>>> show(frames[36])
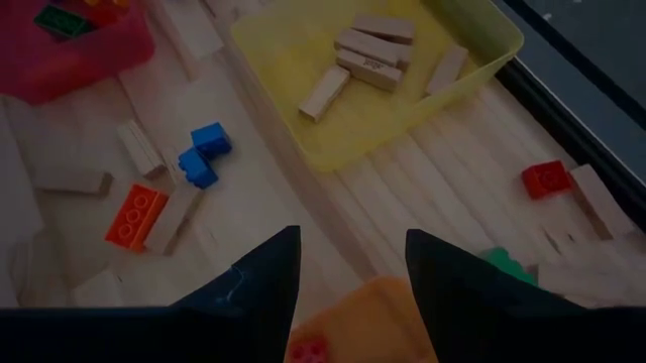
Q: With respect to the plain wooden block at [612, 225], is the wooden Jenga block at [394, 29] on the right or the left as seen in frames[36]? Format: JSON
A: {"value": "left"}
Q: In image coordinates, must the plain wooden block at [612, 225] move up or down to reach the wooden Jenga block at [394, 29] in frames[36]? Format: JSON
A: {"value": "up"}
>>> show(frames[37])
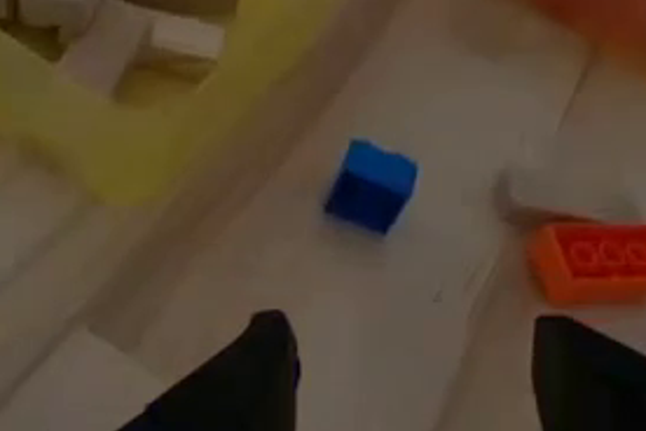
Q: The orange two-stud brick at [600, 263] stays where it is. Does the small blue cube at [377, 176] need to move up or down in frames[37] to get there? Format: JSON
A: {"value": "down"}
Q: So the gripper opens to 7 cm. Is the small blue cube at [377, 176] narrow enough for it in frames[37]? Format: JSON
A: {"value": true}
